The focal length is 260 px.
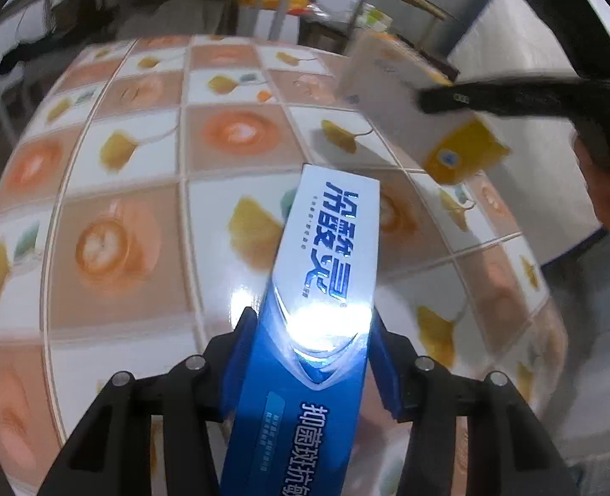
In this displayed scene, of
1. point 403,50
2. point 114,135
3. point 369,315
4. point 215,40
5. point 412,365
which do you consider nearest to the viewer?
point 412,365

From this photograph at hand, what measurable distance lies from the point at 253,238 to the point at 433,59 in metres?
1.38

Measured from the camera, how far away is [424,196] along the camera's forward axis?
0.22m

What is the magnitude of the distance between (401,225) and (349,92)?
4.30 inches

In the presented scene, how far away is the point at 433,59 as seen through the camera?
36.33 inches

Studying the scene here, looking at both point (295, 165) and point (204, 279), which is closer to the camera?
point (204, 279)

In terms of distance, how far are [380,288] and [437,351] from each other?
61mm

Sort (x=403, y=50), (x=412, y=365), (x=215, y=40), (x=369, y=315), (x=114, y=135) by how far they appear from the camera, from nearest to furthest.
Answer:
(x=412, y=365) < (x=369, y=315) < (x=403, y=50) < (x=114, y=135) < (x=215, y=40)

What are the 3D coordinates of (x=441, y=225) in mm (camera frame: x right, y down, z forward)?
(123, -21, 211)

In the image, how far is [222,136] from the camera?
0.618ft

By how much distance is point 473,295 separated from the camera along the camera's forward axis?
0.601 ft

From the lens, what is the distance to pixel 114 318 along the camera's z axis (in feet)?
0.35

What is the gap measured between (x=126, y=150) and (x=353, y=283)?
0.620ft

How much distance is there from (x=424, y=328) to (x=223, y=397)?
0.14m

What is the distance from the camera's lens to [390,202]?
0.20 meters

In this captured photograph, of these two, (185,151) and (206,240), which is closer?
(206,240)

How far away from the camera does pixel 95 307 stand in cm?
10.3

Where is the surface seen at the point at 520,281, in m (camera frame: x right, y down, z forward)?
(0.239, 0.036, 0.214)

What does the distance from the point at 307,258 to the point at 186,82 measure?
24.8cm

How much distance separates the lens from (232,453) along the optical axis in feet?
0.21

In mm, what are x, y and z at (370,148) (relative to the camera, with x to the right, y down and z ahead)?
(63, -96, 234)

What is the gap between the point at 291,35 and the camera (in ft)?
3.84

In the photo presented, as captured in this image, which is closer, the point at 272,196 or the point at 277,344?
the point at 277,344
